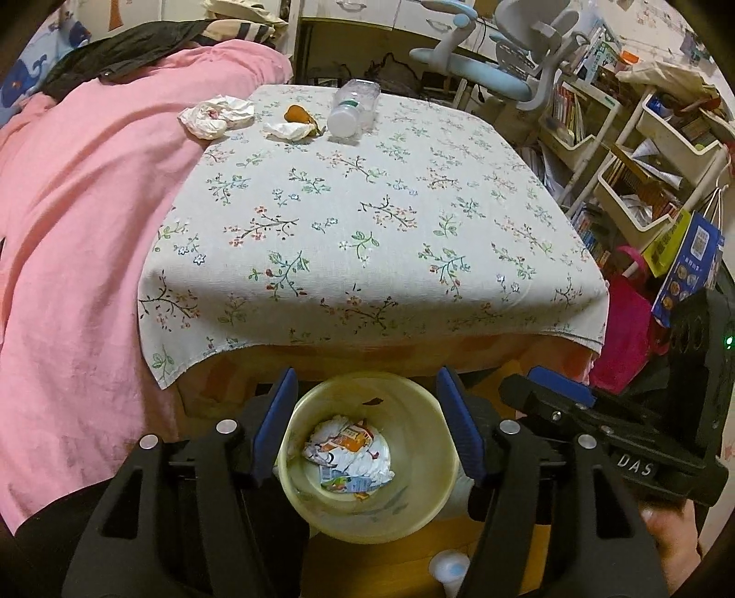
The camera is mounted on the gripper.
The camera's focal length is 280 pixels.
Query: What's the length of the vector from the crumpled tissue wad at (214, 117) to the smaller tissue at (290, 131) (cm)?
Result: 11.2 cm or so.
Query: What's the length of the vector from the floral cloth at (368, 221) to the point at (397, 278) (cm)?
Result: 6.2 cm or so.
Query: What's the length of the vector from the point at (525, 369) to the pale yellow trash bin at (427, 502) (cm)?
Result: 27.8 cm or so.
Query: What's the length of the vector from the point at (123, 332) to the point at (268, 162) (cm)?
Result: 21.6 cm or so.
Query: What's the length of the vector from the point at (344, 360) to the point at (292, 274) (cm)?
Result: 17.9 cm or so.
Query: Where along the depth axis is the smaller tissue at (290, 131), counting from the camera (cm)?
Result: Estimated at 28.4 cm.
